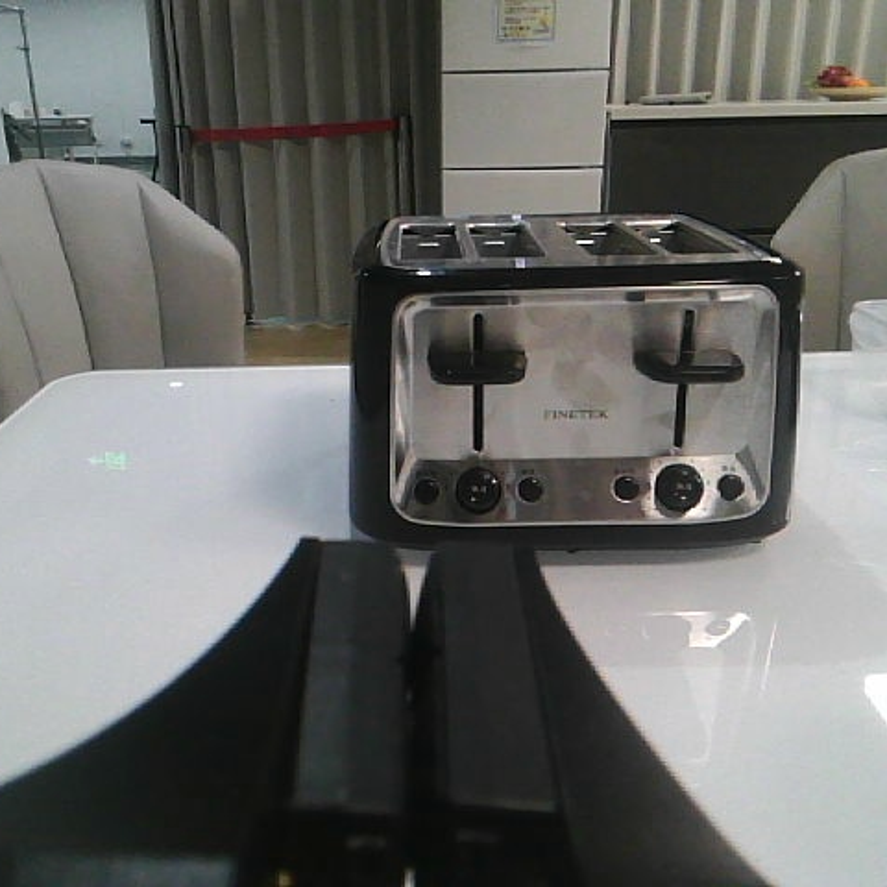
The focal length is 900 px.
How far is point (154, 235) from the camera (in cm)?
160.9
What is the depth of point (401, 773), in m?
0.08
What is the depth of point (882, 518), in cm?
58.7
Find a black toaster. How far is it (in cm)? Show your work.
Position in the image: (577, 379)
Edge pixels: (353, 377), (796, 384)
Span in pixels = sqrt((796 - 353)^2 + (384 - 377)^2) = 443 px
True span ≈ 24.7 cm
Distance = focal length * true span / span in pixels = 900 * 24.7 / 443 = 50.2 cm
